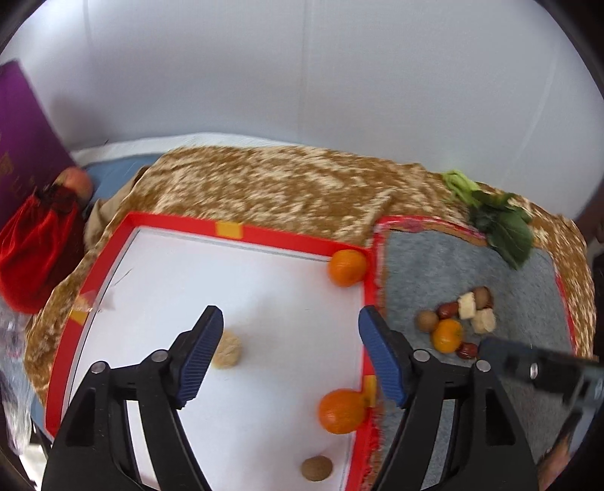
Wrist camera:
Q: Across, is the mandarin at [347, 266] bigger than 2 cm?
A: Yes
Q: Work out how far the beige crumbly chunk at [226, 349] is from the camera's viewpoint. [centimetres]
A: That's 15.3 cm.
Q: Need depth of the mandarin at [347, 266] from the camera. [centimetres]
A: Looks like 19.3 cm.
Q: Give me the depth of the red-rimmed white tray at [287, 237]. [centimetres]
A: I'd say 21.5 cm.
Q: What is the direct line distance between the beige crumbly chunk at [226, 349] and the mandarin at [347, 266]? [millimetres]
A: My estimate is 118 mm.
